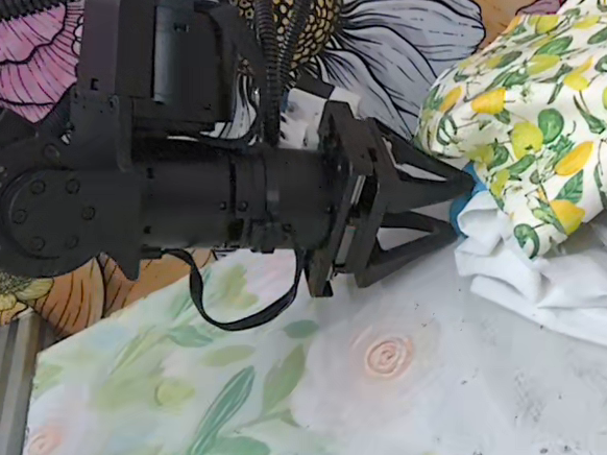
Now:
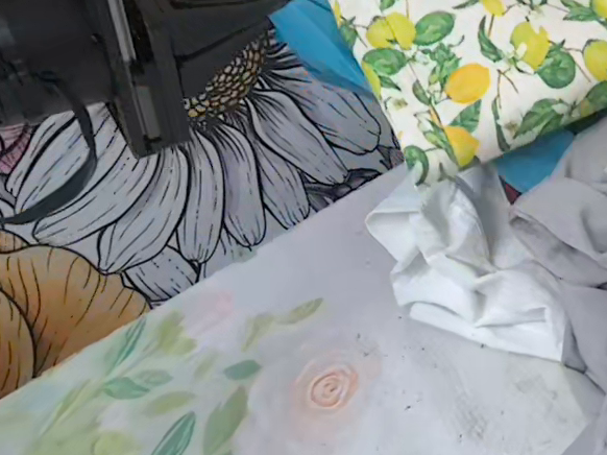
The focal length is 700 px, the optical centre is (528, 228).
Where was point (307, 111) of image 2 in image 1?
[376, 73]
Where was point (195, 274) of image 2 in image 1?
hidden
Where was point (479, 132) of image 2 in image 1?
moved
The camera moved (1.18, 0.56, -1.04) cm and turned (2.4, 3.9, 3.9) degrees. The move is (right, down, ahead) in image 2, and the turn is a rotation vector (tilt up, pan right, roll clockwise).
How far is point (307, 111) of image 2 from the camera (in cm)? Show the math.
Same point in image 1: (376, 73)
Lens distortion: small, but non-square pixels can throw off triangulation
Depth by eye ~ 59.5 cm
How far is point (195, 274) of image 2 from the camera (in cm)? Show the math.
Same point in image 1: hidden, so can't triangulate
Depth by eye ~ 60.7 cm
